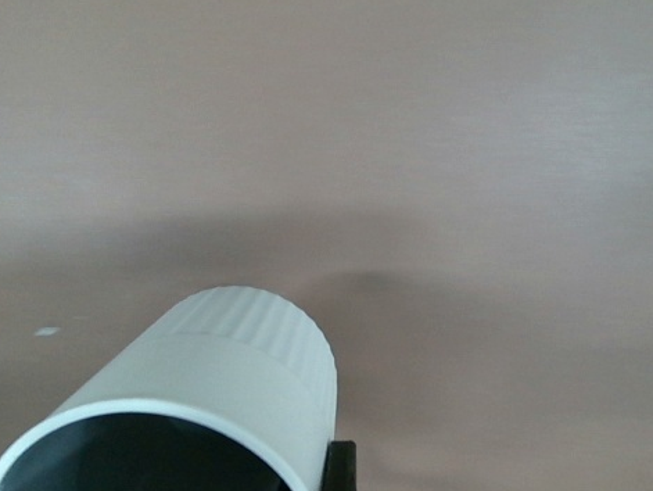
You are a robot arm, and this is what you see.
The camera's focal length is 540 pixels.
Where along the depth axis is the cup at (211, 425), counting from the camera? around 11.5 cm
Distance from camera: which is greater, the spot at (312, 432) or the spot at (373, 3)? the spot at (373, 3)
Which of the spot at (64, 239) or the spot at (302, 401) is the shorter distance from the camera? the spot at (302, 401)
